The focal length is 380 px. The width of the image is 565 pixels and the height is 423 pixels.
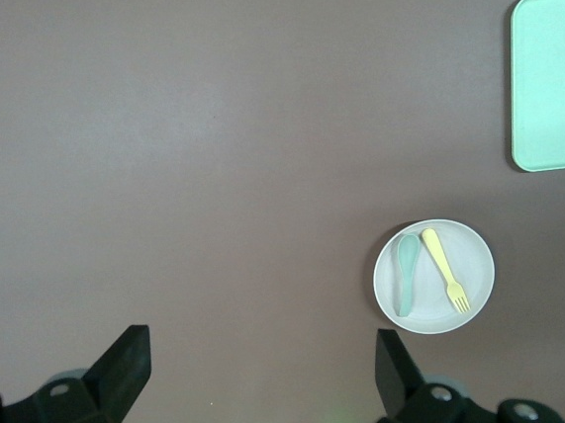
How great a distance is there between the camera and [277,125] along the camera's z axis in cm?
60.7

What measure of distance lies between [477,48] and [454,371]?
1.792ft

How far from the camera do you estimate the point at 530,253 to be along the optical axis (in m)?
0.636

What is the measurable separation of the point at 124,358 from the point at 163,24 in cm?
57.8

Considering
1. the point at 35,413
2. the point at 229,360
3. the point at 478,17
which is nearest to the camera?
the point at 35,413

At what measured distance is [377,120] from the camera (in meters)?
0.602

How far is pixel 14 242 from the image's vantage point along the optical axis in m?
0.654

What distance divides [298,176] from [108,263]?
0.356m

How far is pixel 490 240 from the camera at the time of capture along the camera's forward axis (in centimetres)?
63.4

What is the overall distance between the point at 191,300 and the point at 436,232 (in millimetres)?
431

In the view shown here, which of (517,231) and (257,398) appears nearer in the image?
(517,231)

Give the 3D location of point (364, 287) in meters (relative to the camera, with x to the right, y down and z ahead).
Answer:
(0.140, 0.129, 0.656)

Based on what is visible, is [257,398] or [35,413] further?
[257,398]

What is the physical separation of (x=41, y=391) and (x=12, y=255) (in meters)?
0.680

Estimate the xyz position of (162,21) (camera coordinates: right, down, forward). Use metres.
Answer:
(-0.183, -0.291, 0.581)

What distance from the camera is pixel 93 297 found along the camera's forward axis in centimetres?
67.0

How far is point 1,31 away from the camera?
1.932 ft

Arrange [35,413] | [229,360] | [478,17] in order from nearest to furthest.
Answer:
1. [35,413]
2. [478,17]
3. [229,360]

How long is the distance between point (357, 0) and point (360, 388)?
0.652m

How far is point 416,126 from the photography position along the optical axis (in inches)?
23.71

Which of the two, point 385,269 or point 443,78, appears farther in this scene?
point 385,269

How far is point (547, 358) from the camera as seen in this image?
67.0 cm

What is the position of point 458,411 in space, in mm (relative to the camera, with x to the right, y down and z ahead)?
(46, 52, 99)
